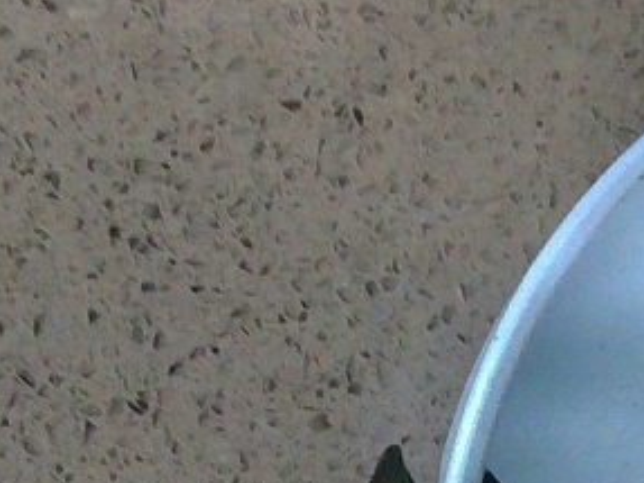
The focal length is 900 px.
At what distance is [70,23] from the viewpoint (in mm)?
156

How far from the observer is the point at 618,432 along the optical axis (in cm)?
12.8

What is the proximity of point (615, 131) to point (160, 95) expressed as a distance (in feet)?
0.26

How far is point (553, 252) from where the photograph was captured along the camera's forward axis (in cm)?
8.6

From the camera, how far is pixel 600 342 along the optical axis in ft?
0.41

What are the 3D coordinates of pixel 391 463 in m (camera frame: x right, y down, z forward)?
(0.007, 0.024, 0.094)

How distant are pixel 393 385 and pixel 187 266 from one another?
39 millimetres

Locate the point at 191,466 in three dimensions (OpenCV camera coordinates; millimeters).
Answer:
(-21, 36, 141)

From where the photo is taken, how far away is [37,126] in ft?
0.50

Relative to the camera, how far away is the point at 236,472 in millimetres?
141

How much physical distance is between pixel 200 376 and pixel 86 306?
0.02m

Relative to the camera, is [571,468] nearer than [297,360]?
Yes

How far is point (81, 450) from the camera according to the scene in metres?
0.14

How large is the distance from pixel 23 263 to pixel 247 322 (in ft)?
0.12

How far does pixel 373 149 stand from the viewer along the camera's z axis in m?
0.15

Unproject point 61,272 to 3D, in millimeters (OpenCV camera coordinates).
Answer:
(-42, 5, 146)

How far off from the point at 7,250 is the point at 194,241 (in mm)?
30

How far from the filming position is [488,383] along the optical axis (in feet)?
0.28

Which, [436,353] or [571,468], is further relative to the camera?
[436,353]

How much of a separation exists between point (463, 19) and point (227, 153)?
0.05 metres

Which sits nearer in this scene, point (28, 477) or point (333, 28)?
point (28, 477)
